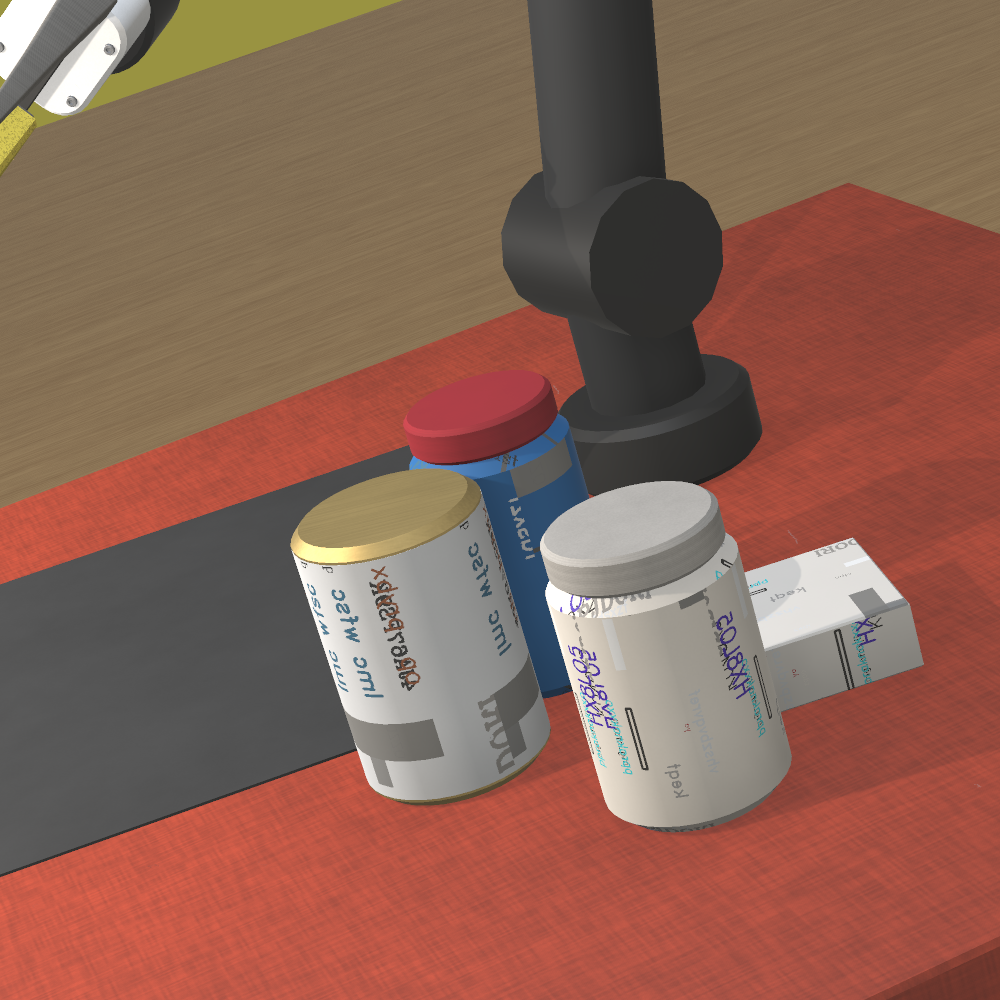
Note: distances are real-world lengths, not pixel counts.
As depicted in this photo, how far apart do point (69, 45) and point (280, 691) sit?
284 mm

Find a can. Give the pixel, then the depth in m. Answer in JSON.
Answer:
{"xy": [422, 636], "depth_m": 0.966}

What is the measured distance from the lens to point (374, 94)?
16.349ft

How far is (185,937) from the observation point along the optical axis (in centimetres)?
95.7

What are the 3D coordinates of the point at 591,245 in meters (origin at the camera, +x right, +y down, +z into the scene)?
(0.040, -0.112, 1.161)

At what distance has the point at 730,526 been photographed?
45.76 inches

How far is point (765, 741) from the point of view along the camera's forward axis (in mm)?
924

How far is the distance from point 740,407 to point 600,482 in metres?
0.073

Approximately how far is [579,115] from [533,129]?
327.7cm

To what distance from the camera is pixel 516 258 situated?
1219mm

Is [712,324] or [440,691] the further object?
[712,324]

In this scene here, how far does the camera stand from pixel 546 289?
120.7cm

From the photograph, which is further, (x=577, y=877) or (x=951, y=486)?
(x=951, y=486)

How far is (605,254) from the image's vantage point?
3.823 feet

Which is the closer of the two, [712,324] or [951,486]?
[951,486]

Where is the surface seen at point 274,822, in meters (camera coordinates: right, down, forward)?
(-0.087, 0.125, 1.021)

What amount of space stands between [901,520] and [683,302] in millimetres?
149

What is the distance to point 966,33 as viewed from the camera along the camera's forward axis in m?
4.231
